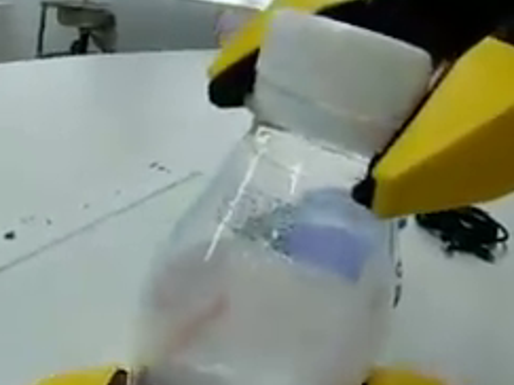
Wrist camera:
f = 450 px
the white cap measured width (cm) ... 2.8
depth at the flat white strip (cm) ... 32.4
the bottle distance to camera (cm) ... 7.5
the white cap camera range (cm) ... 7.1
